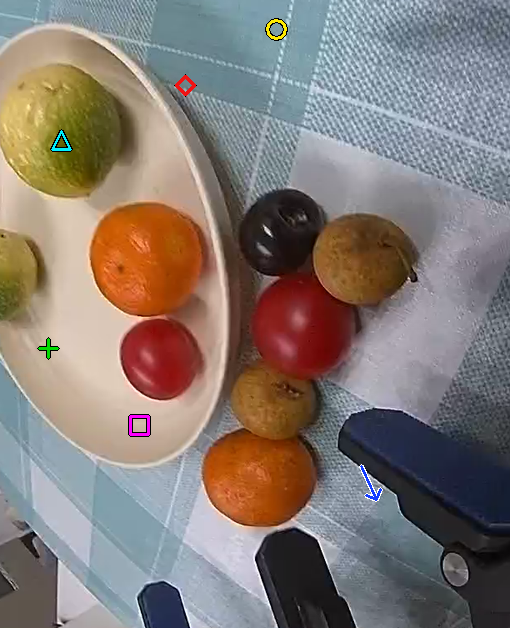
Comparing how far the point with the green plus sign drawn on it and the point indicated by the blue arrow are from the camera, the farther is the point with the green plus sign drawn on it.
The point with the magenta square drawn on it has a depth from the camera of 25.2 cm.
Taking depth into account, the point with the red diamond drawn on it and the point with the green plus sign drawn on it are 18.3 cm apart.
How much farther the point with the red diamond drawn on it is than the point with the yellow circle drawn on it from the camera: 3.0 cm.
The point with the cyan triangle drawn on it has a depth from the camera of 17.4 cm.
